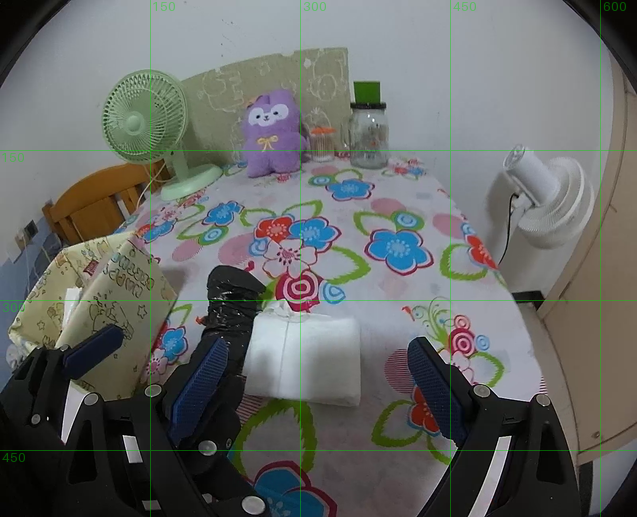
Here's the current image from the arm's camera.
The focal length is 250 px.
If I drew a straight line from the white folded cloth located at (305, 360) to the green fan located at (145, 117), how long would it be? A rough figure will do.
Around 50 centimetres.

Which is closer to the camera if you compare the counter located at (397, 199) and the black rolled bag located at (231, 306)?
The black rolled bag.

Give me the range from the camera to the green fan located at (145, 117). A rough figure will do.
Around 31 centimetres.

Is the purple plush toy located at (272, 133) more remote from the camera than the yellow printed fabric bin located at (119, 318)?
Yep.

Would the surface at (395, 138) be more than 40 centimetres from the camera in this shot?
Yep.

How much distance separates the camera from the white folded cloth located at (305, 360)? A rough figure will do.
Around 17 centimetres.

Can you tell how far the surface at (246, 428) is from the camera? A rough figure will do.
Around 15 centimetres.

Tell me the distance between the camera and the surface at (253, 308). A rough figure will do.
Around 21 centimetres.

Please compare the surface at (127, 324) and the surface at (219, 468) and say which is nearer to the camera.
The surface at (219, 468).

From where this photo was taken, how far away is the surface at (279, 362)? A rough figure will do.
Around 17 centimetres.

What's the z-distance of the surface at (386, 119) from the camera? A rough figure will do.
Around 40 centimetres.

